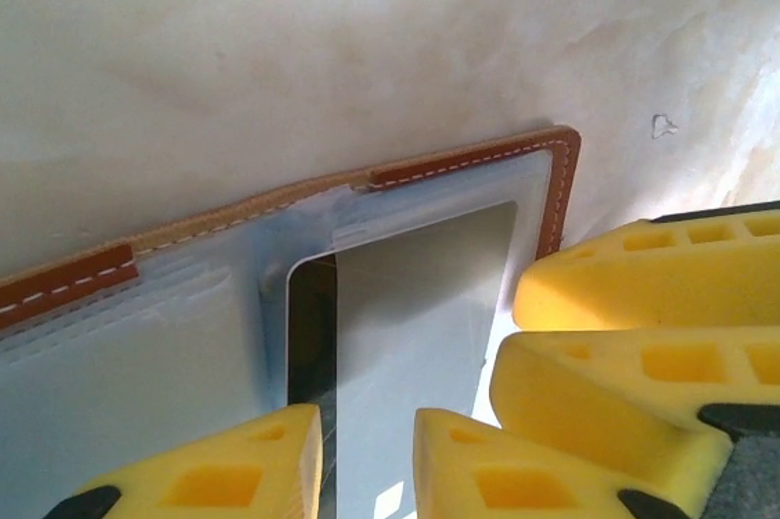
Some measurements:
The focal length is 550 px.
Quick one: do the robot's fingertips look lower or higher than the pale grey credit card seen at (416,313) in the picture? lower
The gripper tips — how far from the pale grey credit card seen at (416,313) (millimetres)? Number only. 29
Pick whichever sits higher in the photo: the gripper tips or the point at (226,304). the point at (226,304)
